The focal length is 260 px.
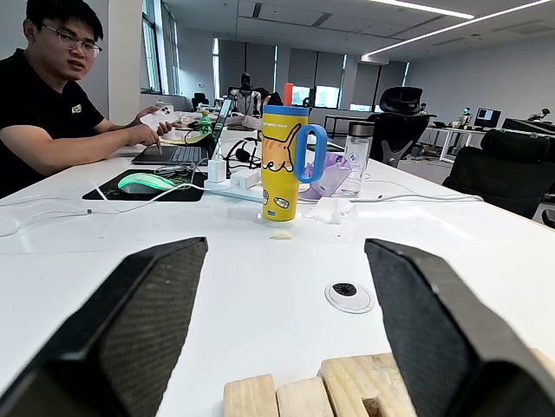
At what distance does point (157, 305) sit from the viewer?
0.216ft

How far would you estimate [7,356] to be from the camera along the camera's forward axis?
8.28 inches

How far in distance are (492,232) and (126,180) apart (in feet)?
2.64

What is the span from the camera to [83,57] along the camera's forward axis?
2.729 feet

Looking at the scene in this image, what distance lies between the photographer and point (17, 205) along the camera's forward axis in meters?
0.49

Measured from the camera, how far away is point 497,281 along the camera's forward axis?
0.37 m

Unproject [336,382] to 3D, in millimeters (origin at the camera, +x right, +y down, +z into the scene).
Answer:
(39, 112, 190)

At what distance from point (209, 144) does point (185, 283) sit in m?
1.17

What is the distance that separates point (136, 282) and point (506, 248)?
23.87 inches

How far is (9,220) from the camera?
0.43 meters

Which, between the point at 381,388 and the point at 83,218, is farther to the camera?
the point at 83,218

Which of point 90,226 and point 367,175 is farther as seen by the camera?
point 367,175

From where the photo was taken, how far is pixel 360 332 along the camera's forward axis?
0.27m

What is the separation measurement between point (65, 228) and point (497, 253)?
2.372ft

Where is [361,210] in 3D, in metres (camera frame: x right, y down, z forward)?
(0.183, -0.036, 0.612)

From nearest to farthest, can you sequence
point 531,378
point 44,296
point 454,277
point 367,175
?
point 531,378, point 454,277, point 44,296, point 367,175

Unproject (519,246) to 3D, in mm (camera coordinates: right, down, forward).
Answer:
(441, 37, 489)

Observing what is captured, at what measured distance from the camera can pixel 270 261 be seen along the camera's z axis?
14.84 inches

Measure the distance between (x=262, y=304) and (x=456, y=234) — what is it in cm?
43.3

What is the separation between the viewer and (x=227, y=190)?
62.9 cm

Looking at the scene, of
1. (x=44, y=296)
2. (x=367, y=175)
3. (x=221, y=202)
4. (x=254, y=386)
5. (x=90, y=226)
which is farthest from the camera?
(x=367, y=175)

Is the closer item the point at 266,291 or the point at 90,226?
the point at 266,291

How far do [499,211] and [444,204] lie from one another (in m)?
0.13
